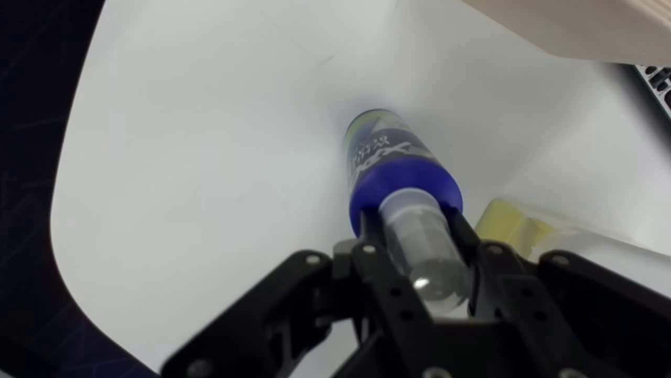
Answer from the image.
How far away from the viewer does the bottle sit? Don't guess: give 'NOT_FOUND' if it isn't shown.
0.171 meters

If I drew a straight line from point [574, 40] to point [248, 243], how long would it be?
0.285 meters

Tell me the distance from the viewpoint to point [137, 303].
0.332 meters

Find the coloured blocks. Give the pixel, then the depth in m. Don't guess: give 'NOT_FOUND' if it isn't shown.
NOT_FOUND

